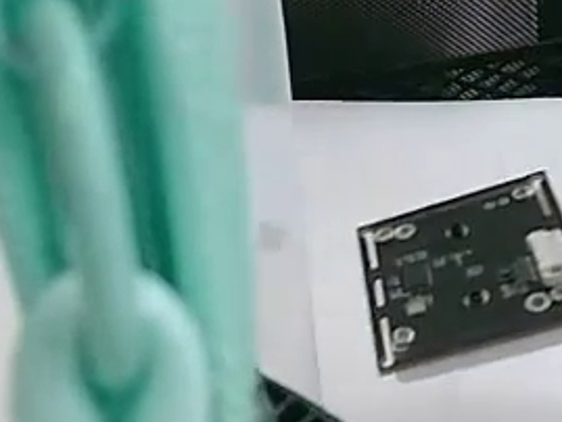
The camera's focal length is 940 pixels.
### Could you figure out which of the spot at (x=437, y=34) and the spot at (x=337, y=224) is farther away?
The spot at (x=437, y=34)

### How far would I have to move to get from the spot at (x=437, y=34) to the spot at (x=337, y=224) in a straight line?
30.6 cm

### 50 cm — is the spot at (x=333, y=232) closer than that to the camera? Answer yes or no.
Yes

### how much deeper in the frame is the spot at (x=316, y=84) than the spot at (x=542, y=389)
36.9 cm

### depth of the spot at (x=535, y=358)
32.7 cm

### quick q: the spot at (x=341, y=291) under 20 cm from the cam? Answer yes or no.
No

